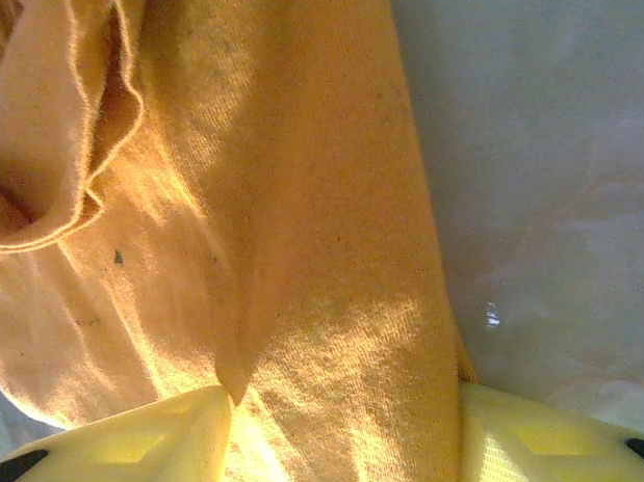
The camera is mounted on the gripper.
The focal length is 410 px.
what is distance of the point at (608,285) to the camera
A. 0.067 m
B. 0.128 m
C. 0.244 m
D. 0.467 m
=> A.
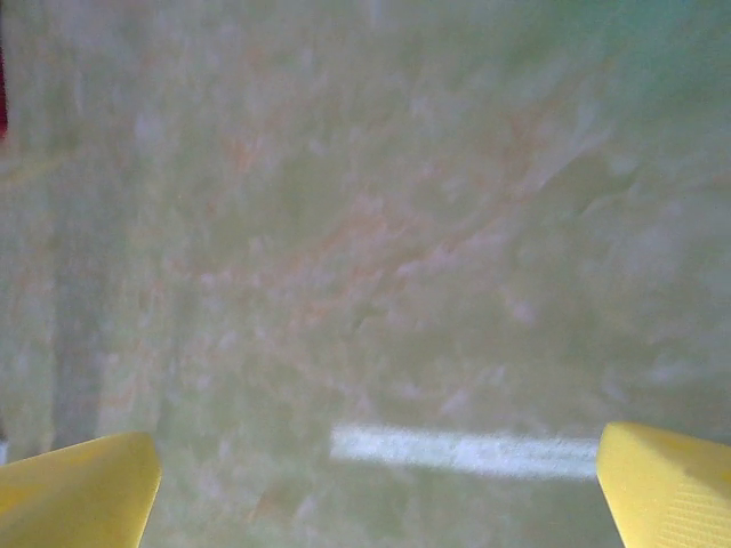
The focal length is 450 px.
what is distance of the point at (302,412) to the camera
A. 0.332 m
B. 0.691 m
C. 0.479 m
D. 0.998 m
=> A.
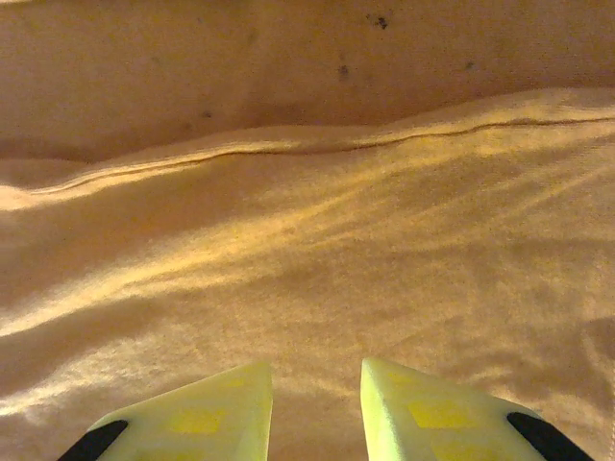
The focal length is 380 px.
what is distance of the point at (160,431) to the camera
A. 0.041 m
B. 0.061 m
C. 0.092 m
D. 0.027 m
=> B.
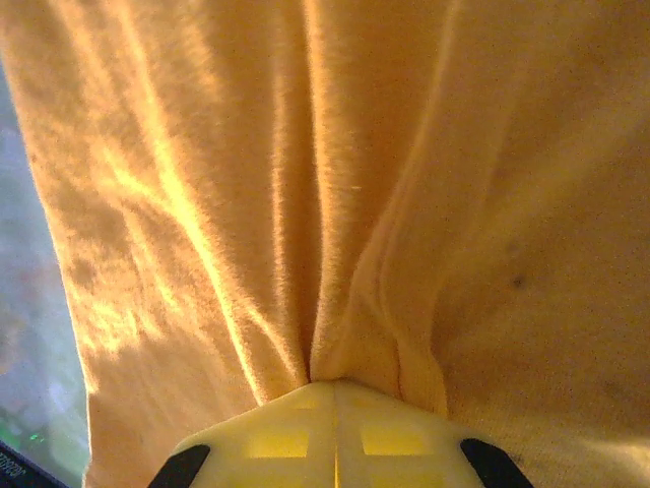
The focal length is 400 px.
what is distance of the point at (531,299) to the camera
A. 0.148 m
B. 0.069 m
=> B.
